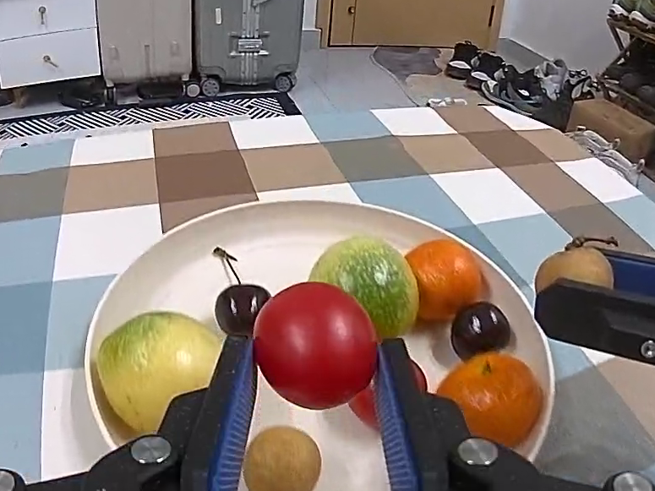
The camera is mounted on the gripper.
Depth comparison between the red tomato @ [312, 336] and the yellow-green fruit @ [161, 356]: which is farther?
yellow-green fruit
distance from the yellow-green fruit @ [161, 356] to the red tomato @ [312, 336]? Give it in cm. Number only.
8
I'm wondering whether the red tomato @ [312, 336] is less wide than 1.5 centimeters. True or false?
false
